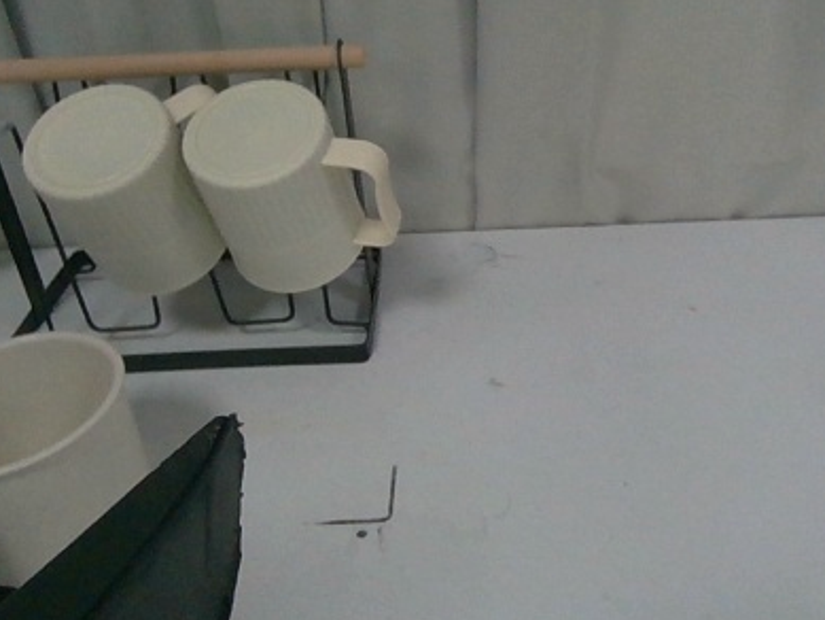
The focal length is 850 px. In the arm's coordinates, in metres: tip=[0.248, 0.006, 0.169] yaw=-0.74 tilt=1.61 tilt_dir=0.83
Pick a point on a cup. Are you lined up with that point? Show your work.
Cup: pixel (268, 166)
Going straight down, the gripper lands: below the image
Error right in the image ~ -0.118 m
Error up in the image ~ 0.306 m
Image right, in the arm's axes = (cos(yaw), sin(yaw)) = (cos(-0.74), sin(-0.74)) = (0.738, -0.674)
Image up, in the arm's axes = (-sin(yaw), cos(yaw)) = (0.674, 0.738)
Move = error right * image right + error up * image up = -0.118 * (0.738, -0.674) + 0.306 * (0.674, 0.738) = (0.119, 0.305) m
Goal = tip + move = (0.248, 0.006) + (0.119, 0.305) = (0.367, 0.311) m
Distance to move = sqrt(0.119**2 + 0.305**2) = 0.327 m
Lined up (within 0.02 m)? 0.327 >= 0.02, so no
